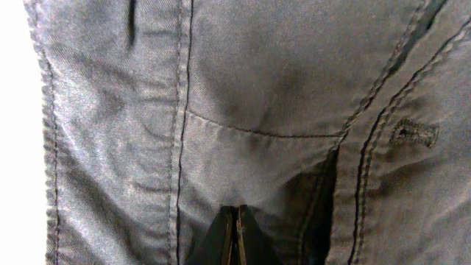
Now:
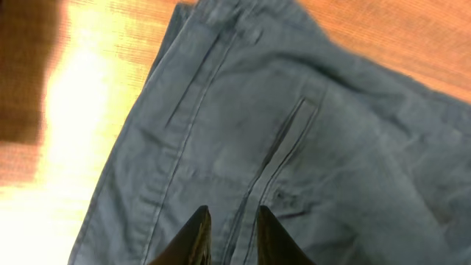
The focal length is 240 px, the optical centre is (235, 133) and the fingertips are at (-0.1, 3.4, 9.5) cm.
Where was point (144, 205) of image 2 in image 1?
[148, 196]
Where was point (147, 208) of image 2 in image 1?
[155, 199]
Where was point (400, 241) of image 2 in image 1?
out of view
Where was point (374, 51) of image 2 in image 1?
out of view
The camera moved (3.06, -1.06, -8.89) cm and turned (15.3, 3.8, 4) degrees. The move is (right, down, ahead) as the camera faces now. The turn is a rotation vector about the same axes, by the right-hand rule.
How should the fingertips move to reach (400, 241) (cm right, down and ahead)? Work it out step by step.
Match in image 1: out of view, so can't triangulate
Depth: about 22.8 cm
Right of the camera: about 15.9 cm
Down from the camera: about 10.5 cm
From the fingertips = (right, down, depth) - fingertips = (15.9, 10.5, 22.8) - (-0.1, 3.4, 9.5) = (16.0, 7.1, 13.3) cm
Between the fingers? no
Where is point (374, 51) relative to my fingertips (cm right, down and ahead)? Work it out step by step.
Match in image 1: out of view, so can't triangulate
Depth: about 20.5 cm
Right of the camera: about 12.0 cm
Down from the camera: about -7.1 cm
From the fingertips = (right, down, depth) - fingertips = (12.0, -7.1, 20.5) - (-0.1, 3.4, 9.5) = (12.1, -10.5, 11.0) cm
Between the fingers? no
